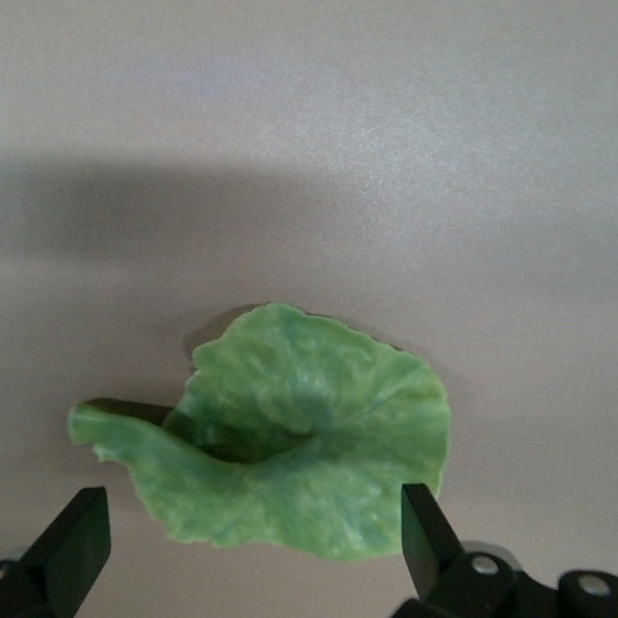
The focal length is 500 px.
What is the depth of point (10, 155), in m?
0.171
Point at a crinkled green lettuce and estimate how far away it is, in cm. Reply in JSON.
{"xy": [295, 434], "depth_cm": 19.5}
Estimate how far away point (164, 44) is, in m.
0.163
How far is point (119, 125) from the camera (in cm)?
16.9
